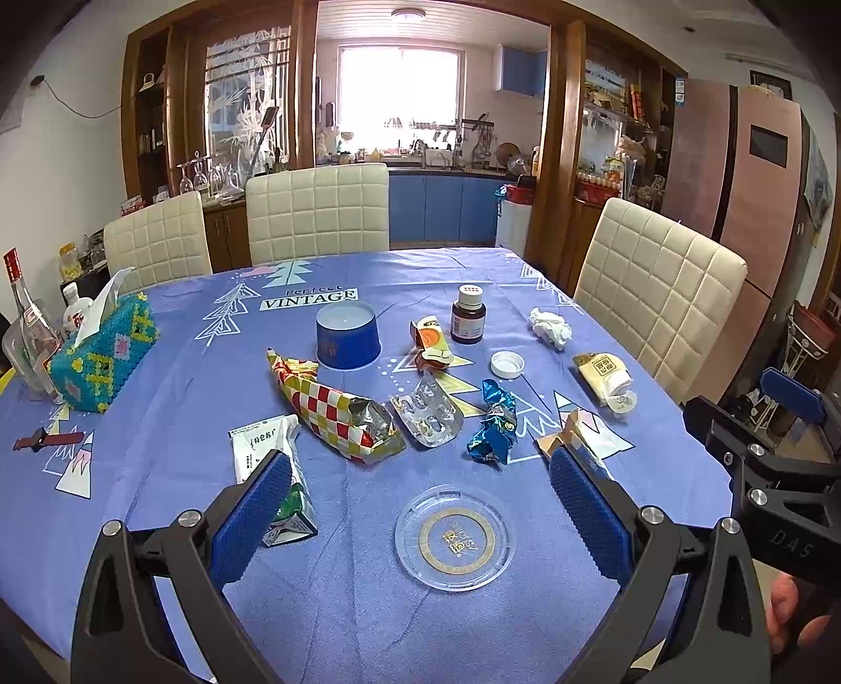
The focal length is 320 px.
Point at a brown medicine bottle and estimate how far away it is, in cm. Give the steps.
Position in the image: (467, 321)
Opposite edges: (466, 343), (471, 283)
Apparent size = sqrt((471 - 466)^2 + (343 - 283)^2) = 60 px
Actual size ≈ 7.7 cm
Distance = focal length * actual size / apparent size = 320 * 7.7 / 60 = 41.1 cm
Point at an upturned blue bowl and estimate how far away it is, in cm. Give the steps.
Position in the image: (346, 337)
Opposite edges: (316, 335), (378, 335)
Apparent size = 378 - 316 = 62 px
Actual size ≈ 7.3 cm
Distance = focal length * actual size / apparent size = 320 * 7.3 / 62 = 37.7 cm
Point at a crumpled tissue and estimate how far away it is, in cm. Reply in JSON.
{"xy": [550, 327], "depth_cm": 40.5}
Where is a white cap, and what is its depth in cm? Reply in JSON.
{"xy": [507, 363], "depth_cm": 38.2}
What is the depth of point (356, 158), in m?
2.918
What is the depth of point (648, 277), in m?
0.530
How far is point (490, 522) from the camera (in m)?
0.228
